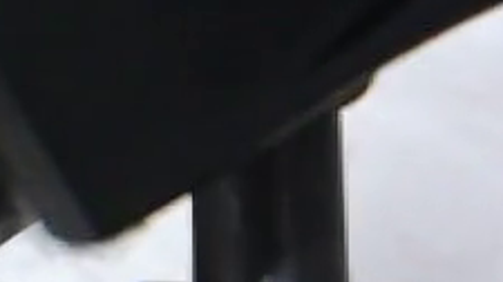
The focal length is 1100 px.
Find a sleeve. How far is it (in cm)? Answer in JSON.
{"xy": [264, 222], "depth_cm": 11.3}
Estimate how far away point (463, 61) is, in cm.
57.8
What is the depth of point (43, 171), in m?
0.078
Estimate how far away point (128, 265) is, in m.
0.457
